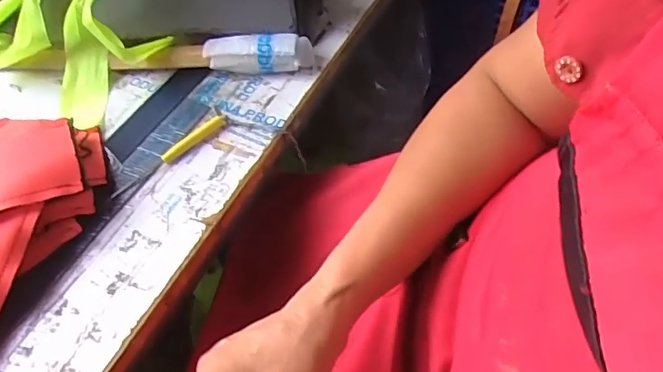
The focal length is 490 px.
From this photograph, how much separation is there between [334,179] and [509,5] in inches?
21.48

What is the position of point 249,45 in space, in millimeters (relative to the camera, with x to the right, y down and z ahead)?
(-91, -157, 549)

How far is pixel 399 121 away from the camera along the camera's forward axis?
0.923m

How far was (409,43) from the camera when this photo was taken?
836 mm

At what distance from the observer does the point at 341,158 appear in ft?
3.109

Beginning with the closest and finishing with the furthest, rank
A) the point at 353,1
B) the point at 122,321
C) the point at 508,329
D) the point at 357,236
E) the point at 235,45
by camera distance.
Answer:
the point at 508,329 < the point at 357,236 < the point at 122,321 < the point at 235,45 < the point at 353,1

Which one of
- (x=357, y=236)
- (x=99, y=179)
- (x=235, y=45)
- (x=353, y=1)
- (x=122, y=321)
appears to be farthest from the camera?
(x=353, y=1)

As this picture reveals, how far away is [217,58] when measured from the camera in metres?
0.545

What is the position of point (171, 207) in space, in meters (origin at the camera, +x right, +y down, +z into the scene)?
(-0.149, 0.020, 0.459)

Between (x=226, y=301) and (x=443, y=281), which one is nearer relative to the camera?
(x=443, y=281)

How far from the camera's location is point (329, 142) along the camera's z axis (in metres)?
0.916

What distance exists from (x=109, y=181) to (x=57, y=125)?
0.071 m

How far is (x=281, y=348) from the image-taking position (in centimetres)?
29.0

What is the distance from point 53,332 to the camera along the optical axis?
0.389 meters

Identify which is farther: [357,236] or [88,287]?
[88,287]

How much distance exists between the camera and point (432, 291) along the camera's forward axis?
1.147 ft

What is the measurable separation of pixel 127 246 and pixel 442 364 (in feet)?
0.940

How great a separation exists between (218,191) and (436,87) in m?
0.557

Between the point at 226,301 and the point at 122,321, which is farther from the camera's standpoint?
the point at 226,301

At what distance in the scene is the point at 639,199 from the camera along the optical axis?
192 millimetres

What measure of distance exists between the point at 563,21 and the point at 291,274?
1.249 feet

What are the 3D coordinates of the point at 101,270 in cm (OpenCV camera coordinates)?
(-19.7, 7.3, 42.1)

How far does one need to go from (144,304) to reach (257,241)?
18.2 centimetres
